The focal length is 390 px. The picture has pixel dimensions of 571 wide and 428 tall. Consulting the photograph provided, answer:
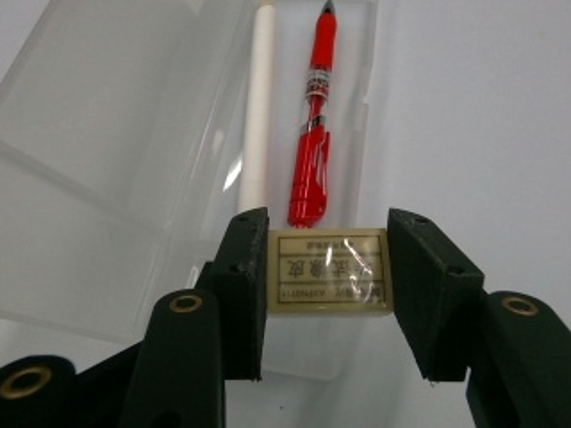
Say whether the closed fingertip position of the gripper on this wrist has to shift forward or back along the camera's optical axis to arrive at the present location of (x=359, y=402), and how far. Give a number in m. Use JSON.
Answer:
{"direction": "forward", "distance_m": 0.031}

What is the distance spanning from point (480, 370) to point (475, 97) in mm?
166

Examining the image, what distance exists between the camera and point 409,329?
82 millimetres

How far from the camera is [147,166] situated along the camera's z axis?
0.654ft

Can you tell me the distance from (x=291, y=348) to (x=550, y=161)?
144mm

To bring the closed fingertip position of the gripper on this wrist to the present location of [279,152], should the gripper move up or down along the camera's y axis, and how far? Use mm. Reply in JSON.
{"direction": "up", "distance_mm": 38}

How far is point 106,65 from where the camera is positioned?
0.770 feet

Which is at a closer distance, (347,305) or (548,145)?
(347,305)

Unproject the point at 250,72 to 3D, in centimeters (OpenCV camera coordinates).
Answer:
(-1.8, -7.5, 20.5)

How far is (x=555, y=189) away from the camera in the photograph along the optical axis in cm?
16.8

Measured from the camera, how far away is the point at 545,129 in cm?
18.1

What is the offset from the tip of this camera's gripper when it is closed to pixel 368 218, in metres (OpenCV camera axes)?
(0.025, -0.006, 0.060)

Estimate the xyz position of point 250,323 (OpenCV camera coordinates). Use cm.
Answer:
(-0.7, 2.1, 7.4)

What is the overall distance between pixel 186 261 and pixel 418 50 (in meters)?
0.165

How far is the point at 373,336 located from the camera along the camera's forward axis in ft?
0.502

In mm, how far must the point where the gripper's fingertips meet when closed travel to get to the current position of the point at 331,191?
71

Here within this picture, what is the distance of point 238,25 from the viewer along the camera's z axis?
23.4 centimetres

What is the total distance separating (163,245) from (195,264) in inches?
0.76

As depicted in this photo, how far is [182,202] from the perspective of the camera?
188 millimetres

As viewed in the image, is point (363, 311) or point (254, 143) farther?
point (254, 143)

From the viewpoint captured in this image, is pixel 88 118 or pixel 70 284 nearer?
pixel 70 284

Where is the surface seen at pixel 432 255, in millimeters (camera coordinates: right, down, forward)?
(28, 8, 74)

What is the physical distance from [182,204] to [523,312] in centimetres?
15.3

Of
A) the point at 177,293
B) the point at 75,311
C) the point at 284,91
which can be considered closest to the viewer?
the point at 177,293

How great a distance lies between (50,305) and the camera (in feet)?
0.571

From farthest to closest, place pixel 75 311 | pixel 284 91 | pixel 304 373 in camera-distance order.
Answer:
pixel 284 91 → pixel 75 311 → pixel 304 373

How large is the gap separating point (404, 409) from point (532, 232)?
0.091 m
